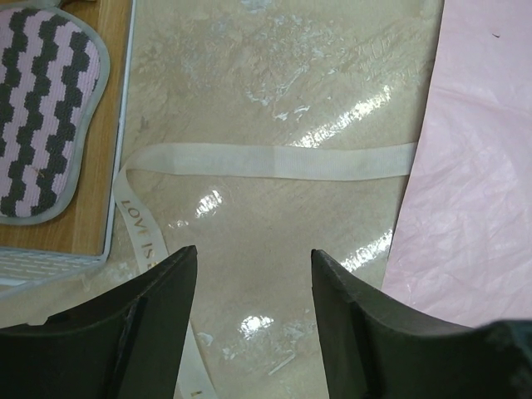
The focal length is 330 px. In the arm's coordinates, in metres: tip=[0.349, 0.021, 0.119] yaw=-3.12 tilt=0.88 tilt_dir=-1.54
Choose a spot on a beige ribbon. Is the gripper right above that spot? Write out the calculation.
Beige ribbon: pixel (274, 160)
Going straight down, the gripper lands at: (260, 237)
Offset right in the picture: about 0.011 m
Offset up in the picture: about 0.062 m
Picture right, in the arm's axes = (cos(yaw), sin(yaw)) = (cos(-3.12), sin(-3.12)) = (-1.000, -0.022)
Picture up, in the arm's axes = (-sin(yaw), cos(yaw)) = (0.022, -1.000)
Move = offset right * picture right + offset up * picture up = 0.011 * (-1.000, -0.022) + 0.062 * (0.022, -1.000) = (-0.010, -0.062) m
New position = tip + move = (0.349, 0.021) + (-0.010, -0.062) = (0.339, -0.041) m
Distance to move = sqrt((-0.010)^2 + (-0.062)^2) = 0.063 m
Lined up (within 0.02 m)? 0.063 >= 0.02, so no
